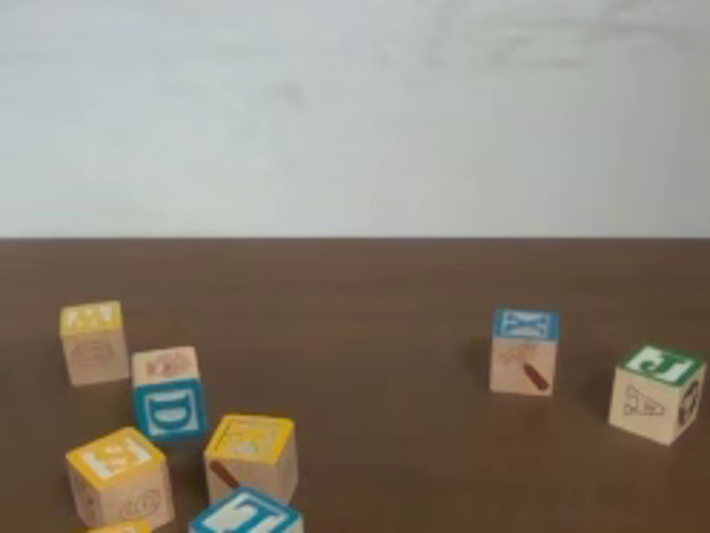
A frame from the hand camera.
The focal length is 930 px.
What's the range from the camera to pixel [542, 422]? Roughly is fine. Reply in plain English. Somewhere near 43cm.
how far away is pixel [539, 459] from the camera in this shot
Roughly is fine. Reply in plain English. Around 40cm.
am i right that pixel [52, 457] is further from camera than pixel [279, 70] nope
